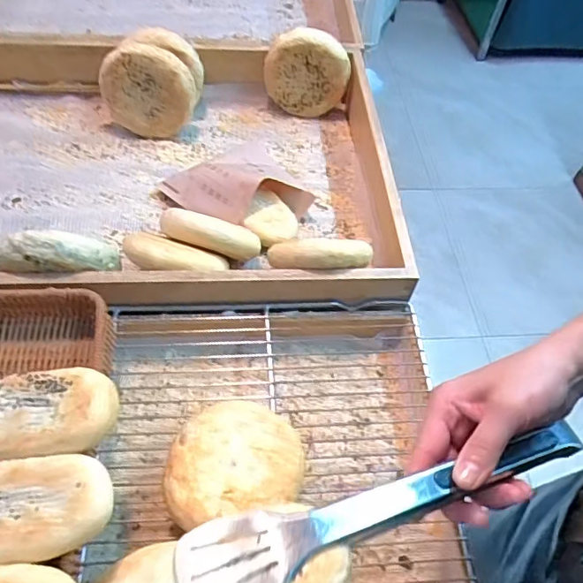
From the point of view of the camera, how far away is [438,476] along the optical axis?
320 mm

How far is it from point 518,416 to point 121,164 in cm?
59.2

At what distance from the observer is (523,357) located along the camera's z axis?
34.6 cm

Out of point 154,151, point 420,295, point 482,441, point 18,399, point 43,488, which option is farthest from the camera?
point 420,295

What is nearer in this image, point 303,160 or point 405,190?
point 303,160

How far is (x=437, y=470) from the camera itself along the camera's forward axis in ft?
1.065

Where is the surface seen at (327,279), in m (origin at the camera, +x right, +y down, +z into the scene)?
(0.035, -0.012, 0.515)

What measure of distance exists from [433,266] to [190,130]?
1085 mm

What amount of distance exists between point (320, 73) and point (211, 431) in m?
0.544

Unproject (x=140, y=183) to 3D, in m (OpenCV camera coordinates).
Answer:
(-0.198, -0.142, 0.691)

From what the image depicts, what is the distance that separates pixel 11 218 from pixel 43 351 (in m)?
0.238

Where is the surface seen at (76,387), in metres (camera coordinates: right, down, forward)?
(-0.159, 0.071, 0.389)

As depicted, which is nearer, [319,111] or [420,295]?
[319,111]

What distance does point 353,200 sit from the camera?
2.263 feet

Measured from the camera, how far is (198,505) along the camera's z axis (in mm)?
397

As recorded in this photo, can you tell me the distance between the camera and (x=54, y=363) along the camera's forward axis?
480mm

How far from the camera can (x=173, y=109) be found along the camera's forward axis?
0.721m

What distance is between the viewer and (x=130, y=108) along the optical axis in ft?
2.360

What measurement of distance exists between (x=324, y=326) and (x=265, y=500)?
0.637 ft

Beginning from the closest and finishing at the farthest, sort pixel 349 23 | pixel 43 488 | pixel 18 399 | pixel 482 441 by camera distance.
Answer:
pixel 482 441, pixel 43 488, pixel 18 399, pixel 349 23

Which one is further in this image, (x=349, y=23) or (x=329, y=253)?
(x=349, y=23)

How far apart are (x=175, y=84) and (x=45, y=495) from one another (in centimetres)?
53.6

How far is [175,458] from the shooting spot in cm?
41.7
